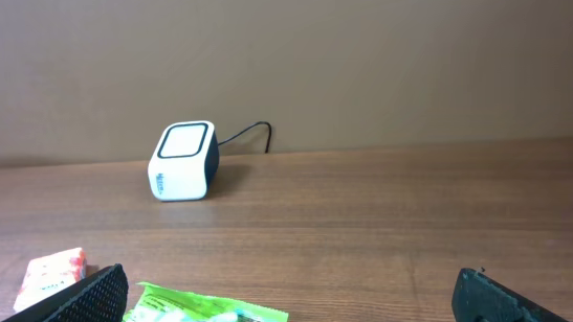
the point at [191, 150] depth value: 0.518 meters.
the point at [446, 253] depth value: 0.352 meters.
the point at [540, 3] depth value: 0.482 meters.
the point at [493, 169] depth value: 0.490 meters.
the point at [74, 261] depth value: 0.372 meters.
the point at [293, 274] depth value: 0.353 meters.
